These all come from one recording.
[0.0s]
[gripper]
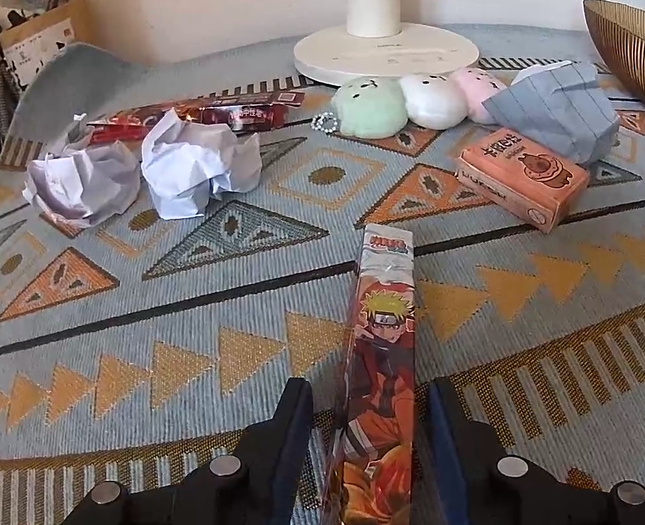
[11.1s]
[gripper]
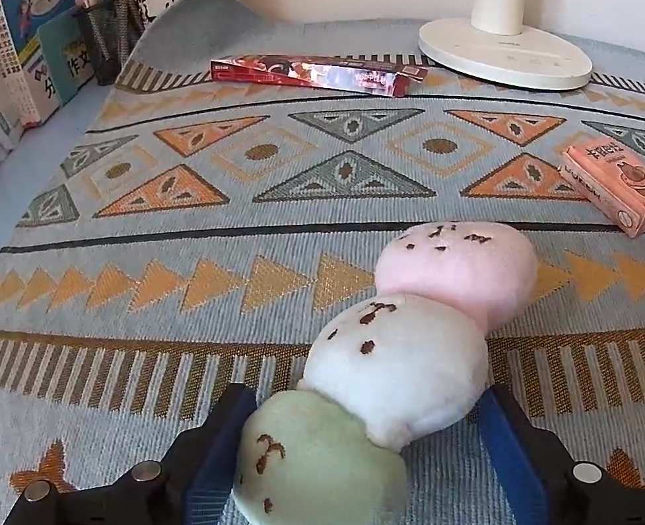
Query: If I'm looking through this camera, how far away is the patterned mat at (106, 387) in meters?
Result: 0.136 m.
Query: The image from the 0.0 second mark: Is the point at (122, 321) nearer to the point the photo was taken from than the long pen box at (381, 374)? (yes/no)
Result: No.
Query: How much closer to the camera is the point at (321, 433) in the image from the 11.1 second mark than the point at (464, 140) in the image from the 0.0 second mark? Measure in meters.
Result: 0.140 m.
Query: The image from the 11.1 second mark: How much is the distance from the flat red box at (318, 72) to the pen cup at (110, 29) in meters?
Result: 0.265 m.
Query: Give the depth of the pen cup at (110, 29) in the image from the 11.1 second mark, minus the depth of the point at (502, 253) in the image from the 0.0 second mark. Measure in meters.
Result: 0.180 m.
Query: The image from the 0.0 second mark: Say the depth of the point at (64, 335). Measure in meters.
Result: 0.157 m.
